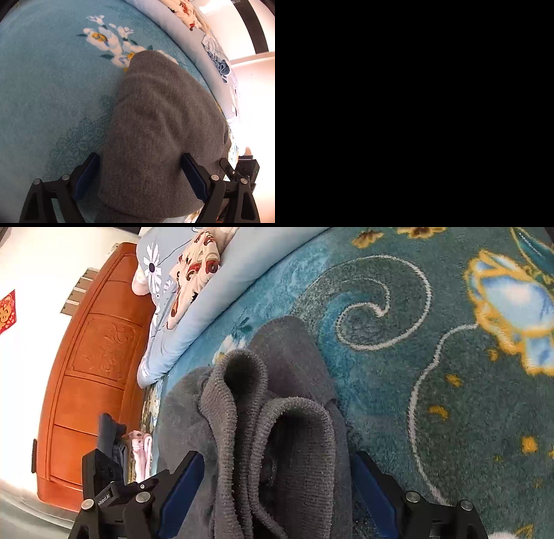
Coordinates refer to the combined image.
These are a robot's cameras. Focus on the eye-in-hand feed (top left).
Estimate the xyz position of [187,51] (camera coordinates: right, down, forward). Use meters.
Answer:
(0.135, -0.168, 0.263)

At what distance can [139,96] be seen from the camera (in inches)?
4.09

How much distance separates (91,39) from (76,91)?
9.1cm

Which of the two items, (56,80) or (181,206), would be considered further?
(56,80)

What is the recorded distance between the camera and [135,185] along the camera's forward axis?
0.251ft

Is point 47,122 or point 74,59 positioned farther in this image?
point 74,59

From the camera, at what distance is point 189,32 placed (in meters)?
0.244

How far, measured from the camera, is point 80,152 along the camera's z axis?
114 millimetres

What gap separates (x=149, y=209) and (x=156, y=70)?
13.8cm

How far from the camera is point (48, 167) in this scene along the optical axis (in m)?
0.088

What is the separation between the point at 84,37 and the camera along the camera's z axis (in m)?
0.136

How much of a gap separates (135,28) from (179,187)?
0.906ft

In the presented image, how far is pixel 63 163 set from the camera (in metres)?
0.100

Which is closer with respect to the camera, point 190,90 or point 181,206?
point 181,206

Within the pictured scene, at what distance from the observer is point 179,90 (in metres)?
0.122

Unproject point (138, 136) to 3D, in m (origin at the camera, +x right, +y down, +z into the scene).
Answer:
(0.001, 0.020, 0.091)

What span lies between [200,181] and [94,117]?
13.0 cm
